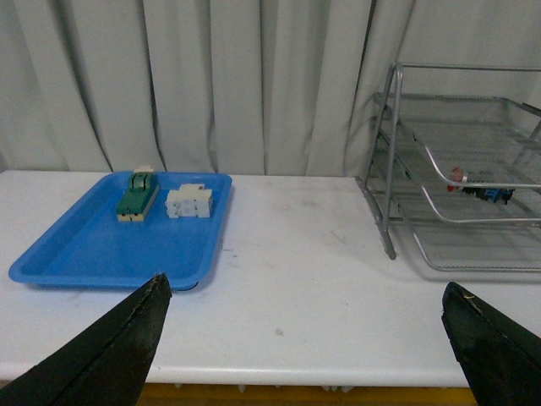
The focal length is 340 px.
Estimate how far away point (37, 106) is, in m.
0.667
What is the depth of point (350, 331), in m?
0.408
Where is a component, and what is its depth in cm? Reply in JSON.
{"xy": [188, 203], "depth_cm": 58.7}
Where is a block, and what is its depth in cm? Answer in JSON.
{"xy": [139, 195], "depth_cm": 61.1}
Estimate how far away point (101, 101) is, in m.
0.654
